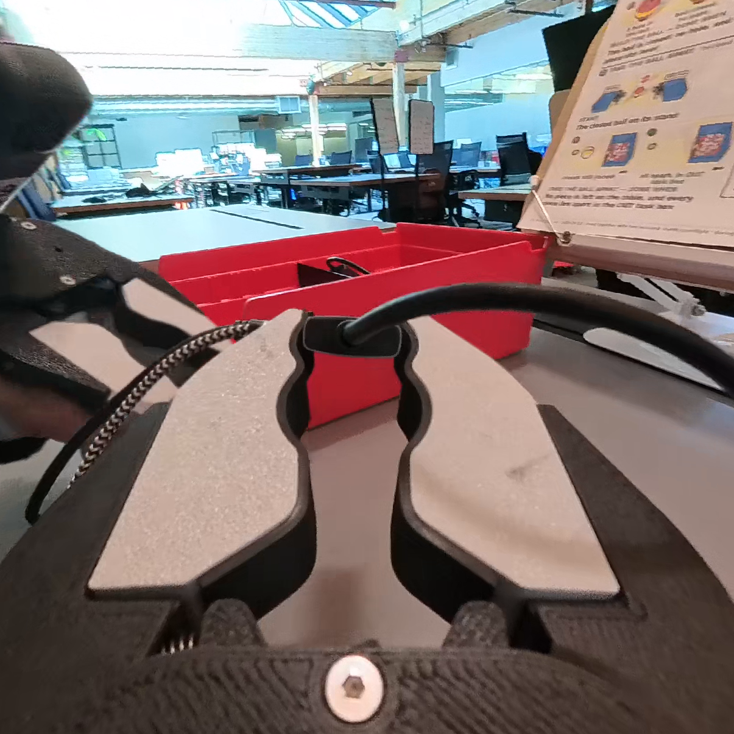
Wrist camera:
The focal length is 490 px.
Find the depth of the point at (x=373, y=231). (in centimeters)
Around 55.3 cm.
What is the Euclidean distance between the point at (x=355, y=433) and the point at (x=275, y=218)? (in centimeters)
About 105.7 cm, straight-line.
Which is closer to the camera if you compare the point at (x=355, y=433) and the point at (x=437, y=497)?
The point at (x=437, y=497) is closer to the camera.
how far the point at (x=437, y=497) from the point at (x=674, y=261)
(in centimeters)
Around 32.8 cm, point to point.
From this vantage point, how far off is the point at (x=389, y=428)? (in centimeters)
It's 33.9 cm away.
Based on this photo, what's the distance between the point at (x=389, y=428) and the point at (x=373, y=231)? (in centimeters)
~29.1 cm
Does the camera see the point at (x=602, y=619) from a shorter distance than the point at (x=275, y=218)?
yep
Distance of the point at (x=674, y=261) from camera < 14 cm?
nope
